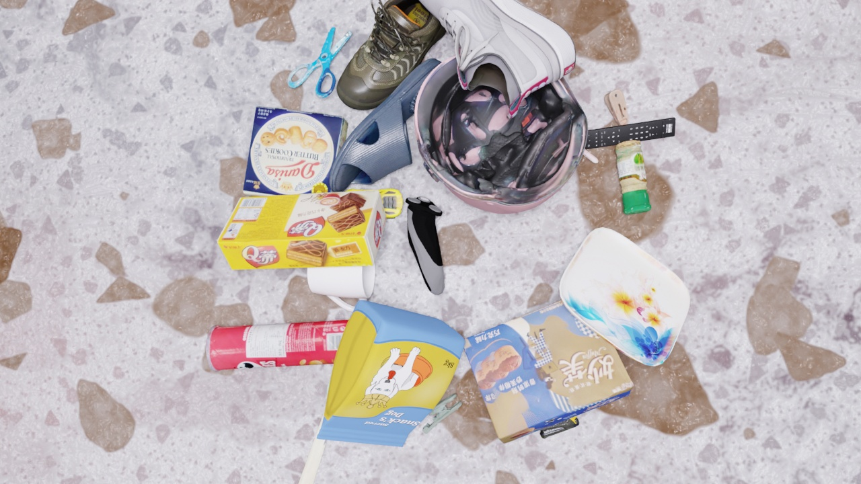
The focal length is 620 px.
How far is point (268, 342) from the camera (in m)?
0.926
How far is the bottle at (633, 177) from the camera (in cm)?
95.4
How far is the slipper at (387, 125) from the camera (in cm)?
95.1
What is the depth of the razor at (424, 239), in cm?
96.6
